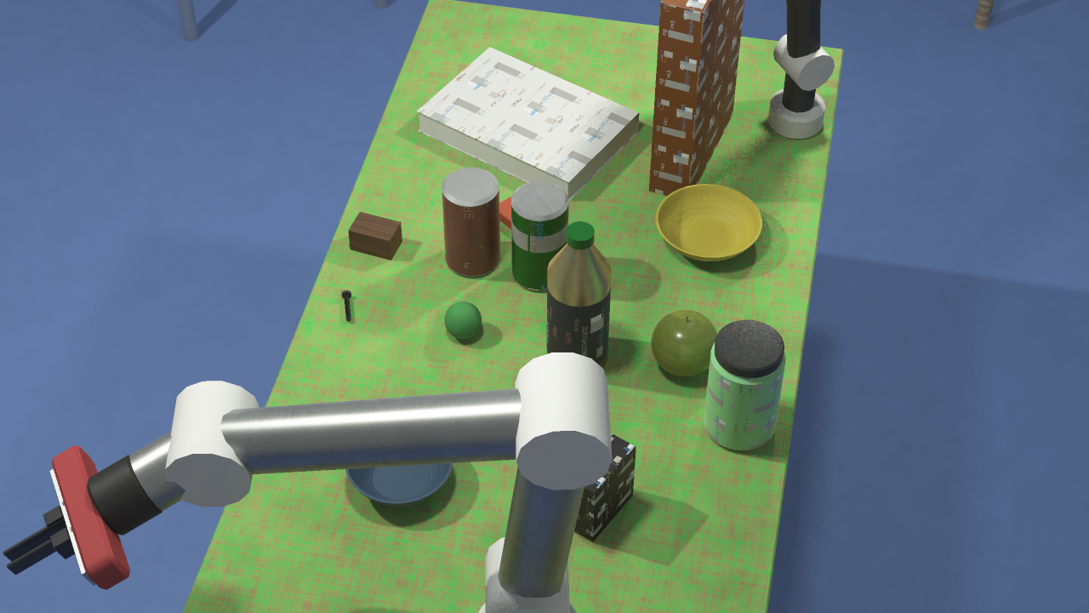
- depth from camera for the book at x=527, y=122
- 2.27 meters
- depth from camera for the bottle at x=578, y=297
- 1.93 meters
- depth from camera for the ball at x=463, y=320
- 2.03 meters
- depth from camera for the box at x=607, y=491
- 1.84 meters
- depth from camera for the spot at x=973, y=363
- 2.92 meters
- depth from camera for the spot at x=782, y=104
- 2.30 meters
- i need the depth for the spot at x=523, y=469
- 1.50 meters
